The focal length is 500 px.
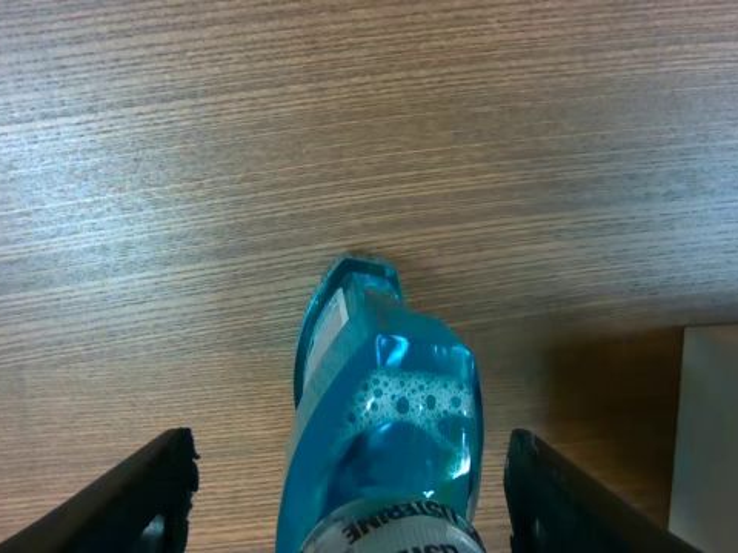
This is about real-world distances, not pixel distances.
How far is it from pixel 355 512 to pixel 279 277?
14.9 cm

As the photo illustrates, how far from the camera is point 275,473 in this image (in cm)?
23.5

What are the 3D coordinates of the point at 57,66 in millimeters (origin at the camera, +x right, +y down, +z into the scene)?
(-126, -85, 196)

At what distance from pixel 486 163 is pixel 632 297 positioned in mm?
94

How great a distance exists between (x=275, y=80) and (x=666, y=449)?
0.254 meters

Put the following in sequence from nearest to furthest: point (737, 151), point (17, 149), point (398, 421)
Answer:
point (398, 421), point (17, 149), point (737, 151)

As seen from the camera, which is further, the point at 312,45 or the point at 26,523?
the point at 26,523

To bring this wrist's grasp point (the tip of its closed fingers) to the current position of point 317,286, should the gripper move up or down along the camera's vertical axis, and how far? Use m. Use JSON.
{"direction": "up", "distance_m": 0.030}

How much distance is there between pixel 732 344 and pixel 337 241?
0.562 feet

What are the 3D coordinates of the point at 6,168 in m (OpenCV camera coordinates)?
(-0.151, -0.045, 0.201)

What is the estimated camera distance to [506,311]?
0.230 m

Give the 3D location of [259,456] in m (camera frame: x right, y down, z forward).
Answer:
(-0.052, 0.085, 0.232)

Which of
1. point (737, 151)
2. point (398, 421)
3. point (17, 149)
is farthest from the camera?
point (737, 151)

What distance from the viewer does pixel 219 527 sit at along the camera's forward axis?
237 millimetres

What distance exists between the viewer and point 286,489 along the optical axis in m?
0.097

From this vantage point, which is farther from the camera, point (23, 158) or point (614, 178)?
point (614, 178)

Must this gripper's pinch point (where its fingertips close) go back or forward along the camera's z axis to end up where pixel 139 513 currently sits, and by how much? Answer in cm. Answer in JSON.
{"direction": "back", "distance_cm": 2.4}

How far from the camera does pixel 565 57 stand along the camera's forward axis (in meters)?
0.212

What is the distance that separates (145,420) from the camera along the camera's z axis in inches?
8.84

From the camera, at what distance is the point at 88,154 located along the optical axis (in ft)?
0.665

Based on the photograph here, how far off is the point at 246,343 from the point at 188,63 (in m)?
0.120

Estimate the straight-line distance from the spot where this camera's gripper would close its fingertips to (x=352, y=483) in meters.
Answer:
0.008

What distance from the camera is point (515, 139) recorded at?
21.6cm

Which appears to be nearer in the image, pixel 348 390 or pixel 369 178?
pixel 348 390

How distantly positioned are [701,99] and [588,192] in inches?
2.48

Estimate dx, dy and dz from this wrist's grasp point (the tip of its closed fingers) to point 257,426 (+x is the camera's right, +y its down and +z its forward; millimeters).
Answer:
(-48, 36, 135)

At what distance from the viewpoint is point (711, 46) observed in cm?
21.6
